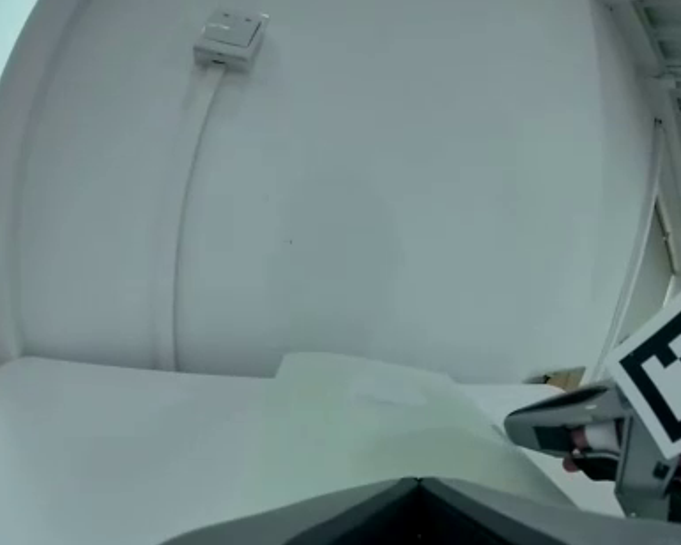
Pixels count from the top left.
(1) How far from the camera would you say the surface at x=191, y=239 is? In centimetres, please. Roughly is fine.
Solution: Around 41 centimetres
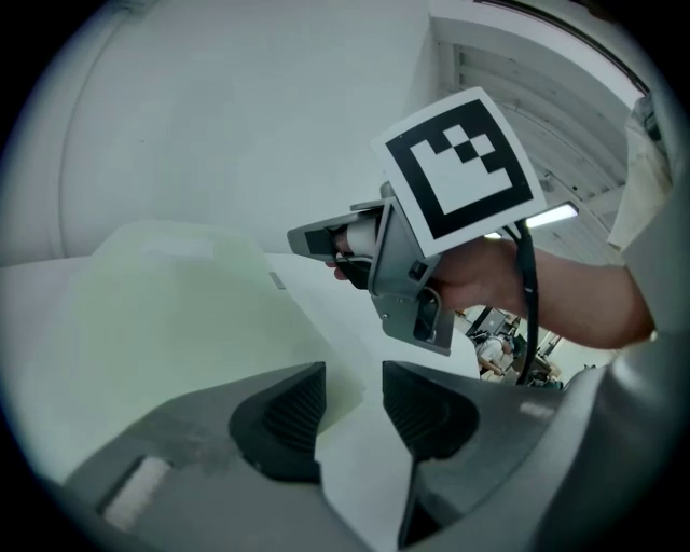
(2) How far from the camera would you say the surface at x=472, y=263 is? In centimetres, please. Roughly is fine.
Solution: Around 10 centimetres
